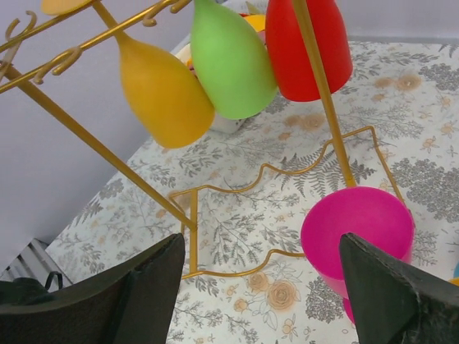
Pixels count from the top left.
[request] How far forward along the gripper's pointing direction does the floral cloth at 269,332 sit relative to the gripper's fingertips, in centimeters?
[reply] ~4.8 centimeters
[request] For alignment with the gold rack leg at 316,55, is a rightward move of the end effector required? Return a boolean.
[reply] true
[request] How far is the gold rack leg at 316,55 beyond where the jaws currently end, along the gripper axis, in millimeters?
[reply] ~195 millimeters
